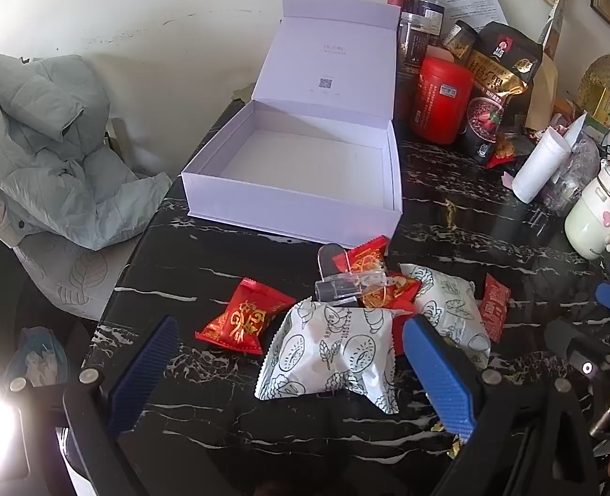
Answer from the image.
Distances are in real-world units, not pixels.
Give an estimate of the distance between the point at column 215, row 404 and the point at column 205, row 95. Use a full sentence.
Between the point at column 215, row 404 and the point at column 205, row 95, the distance is 28.6 inches.
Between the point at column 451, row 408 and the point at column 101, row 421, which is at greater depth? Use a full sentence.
Given the point at column 451, row 408 and the point at column 101, row 421, the farther one from the lens is the point at column 451, row 408.
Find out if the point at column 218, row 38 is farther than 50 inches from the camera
No
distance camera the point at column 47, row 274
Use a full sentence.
The distance between the lens and the point at column 47, row 274 is 18.8 inches.
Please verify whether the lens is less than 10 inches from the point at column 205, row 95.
No
